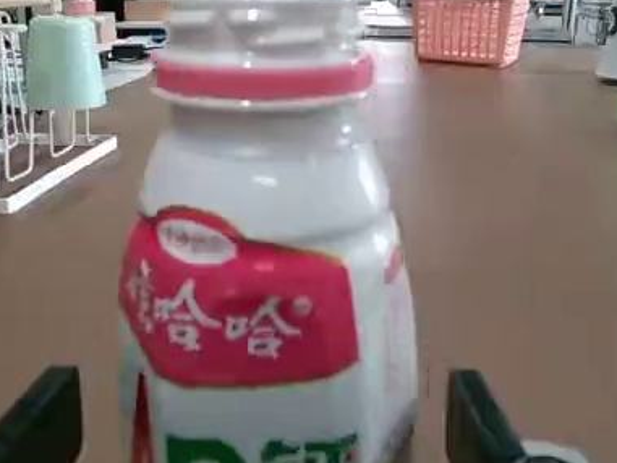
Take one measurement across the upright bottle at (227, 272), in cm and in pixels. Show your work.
Real size: about 5.2 cm
Edges: (120, 275), (405, 268)
Size in pixels = sqrt((405 - 120)^2 + (275 - 268)^2) = 285 px
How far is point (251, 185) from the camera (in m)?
0.100
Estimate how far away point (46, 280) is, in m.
0.427
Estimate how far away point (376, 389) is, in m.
0.112
